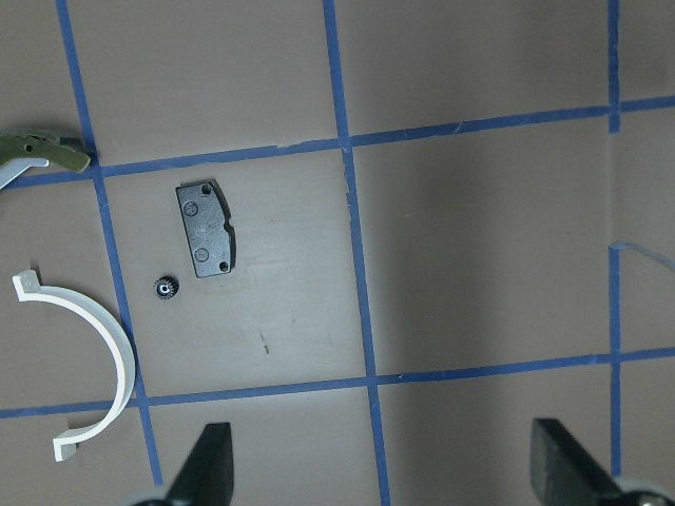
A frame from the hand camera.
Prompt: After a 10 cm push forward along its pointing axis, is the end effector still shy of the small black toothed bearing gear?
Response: Yes.

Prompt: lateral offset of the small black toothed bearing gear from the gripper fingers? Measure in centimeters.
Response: left by 18.7

